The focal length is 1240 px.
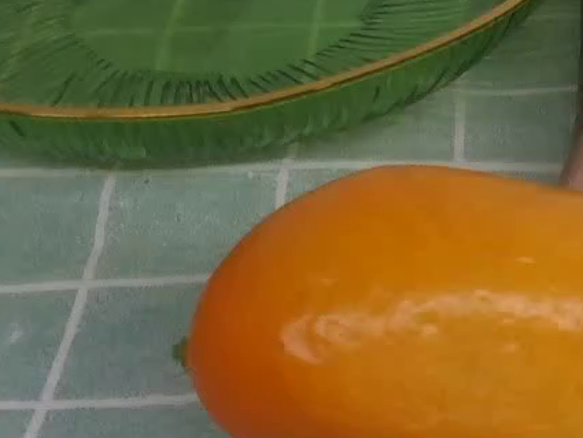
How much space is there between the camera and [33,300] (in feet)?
1.09

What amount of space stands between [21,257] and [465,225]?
0.15 meters

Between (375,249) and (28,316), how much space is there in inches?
4.84

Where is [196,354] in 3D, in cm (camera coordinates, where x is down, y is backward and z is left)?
(2.7, -25.4, 1.9)

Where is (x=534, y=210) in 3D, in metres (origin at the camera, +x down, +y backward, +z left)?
(-0.002, -0.242, -0.048)

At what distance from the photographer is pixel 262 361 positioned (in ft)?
0.79

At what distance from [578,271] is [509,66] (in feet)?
0.52

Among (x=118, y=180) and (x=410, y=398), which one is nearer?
(x=410, y=398)

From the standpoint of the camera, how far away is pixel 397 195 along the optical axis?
0.25 metres

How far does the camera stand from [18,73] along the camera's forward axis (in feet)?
1.36

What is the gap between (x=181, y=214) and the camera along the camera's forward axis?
0.35 metres

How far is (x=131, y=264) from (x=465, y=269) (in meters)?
0.13

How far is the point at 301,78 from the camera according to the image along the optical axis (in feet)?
1.29

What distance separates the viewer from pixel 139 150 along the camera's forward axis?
0.35 meters

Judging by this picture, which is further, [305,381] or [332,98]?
[332,98]

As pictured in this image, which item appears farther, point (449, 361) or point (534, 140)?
point (534, 140)

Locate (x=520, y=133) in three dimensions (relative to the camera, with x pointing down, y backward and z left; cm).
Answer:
(-2.5, -35.2, -6.5)

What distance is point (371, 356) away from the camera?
0.760 ft

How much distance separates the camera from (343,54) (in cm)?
40.1

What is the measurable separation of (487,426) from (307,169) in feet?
0.45

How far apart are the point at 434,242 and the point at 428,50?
10.4 cm
